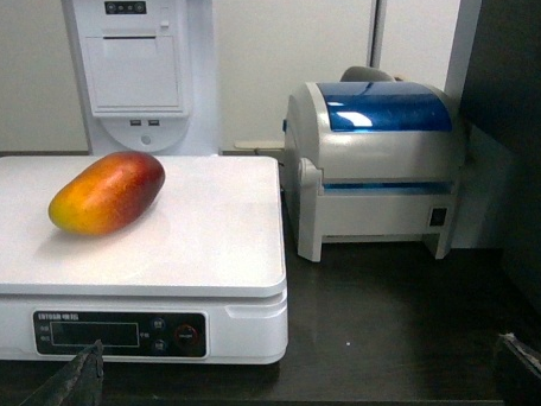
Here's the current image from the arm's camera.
1. How broad is the mango?
0.058m
2. Which sits further from the lens, the white printer or the mango?
The white printer
